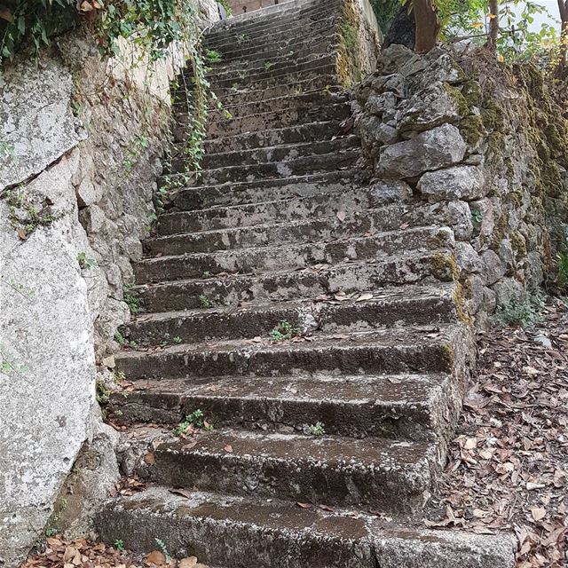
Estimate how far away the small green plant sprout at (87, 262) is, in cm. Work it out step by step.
Endpoints: (78, 261), (96, 261)
Physical size ~ 10.3 cm
Size in pixels = 96 - 78 = 18 px
Focal length ~ 460 px
Distance from the camera = focal length * physical size / size in pixels = 460 * 10.3 / 18 = 263.2 cm
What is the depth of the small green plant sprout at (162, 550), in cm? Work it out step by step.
Endpoints: (156, 537), (170, 562)
Physical size ~ 12.8 cm
Size in pixels = sqrt((170 - 156)**2 + (562 - 537)**2) = 29 px
Distance from the camera = focal length * physical size / size in pixels = 460 * 12.8 / 29 = 203.0 cm
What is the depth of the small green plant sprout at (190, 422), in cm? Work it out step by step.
Endpoints: (173, 434), (206, 418)
Physical size ~ 19.8 cm
Size in pixels = sqrt((206 - 173)**2 + (434 - 418)**2) = 37 px
Distance from the camera = focal length * physical size / size in pixels = 460 * 19.8 / 37 = 246.2 cm
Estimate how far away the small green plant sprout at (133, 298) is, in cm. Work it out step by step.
Endpoints: (124, 286), (138, 311)
Physical size ~ 20.6 cm
Size in pixels = sqrt((138 - 124)**2 + (311 - 286)**2) = 29 px
Distance from the camera = focal length * physical size / size in pixels = 460 * 20.6 / 29 = 326.8 cm
